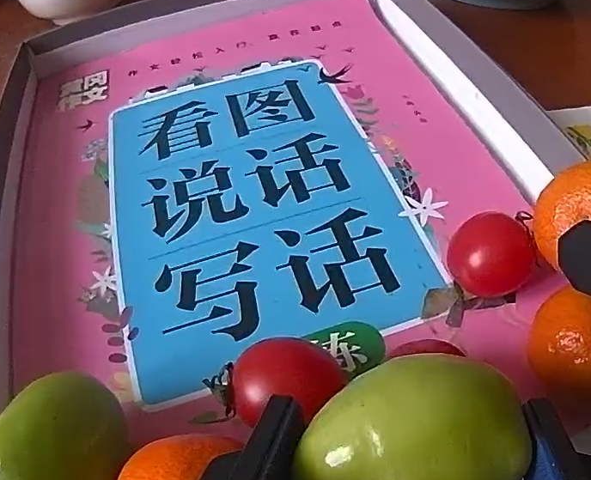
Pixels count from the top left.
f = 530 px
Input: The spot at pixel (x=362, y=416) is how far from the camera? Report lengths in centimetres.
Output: 9.6 centimetres
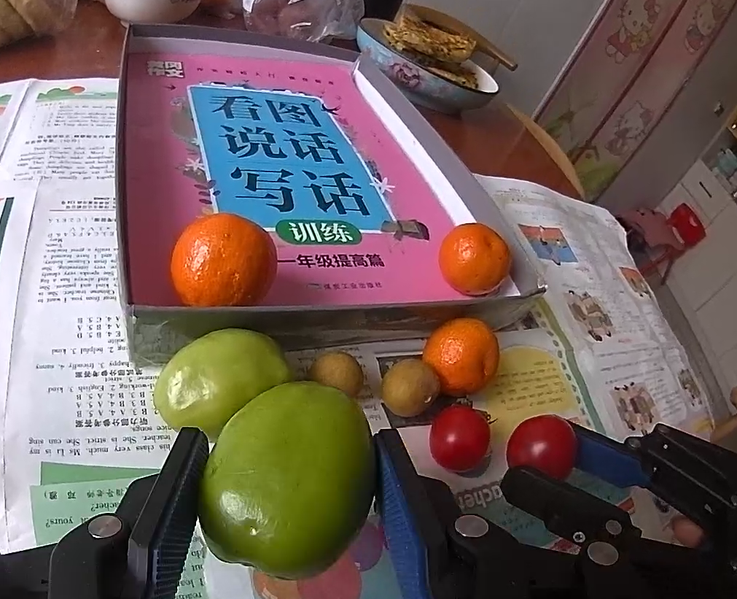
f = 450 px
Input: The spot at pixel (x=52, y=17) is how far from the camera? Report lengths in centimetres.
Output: 28.6 centimetres
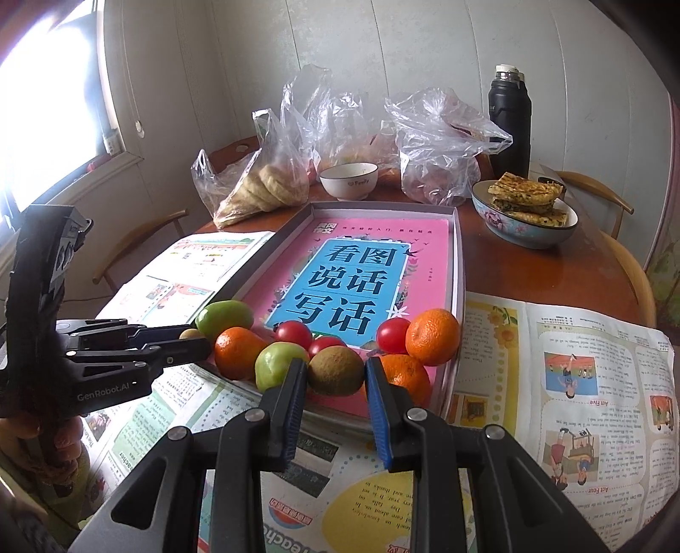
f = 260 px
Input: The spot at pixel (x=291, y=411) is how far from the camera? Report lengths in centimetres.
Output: 8.2 centimetres
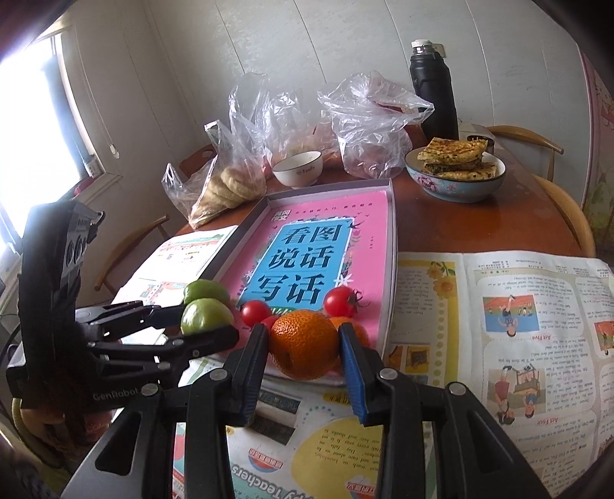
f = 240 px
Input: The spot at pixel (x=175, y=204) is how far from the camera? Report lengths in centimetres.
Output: 49.5 centimetres
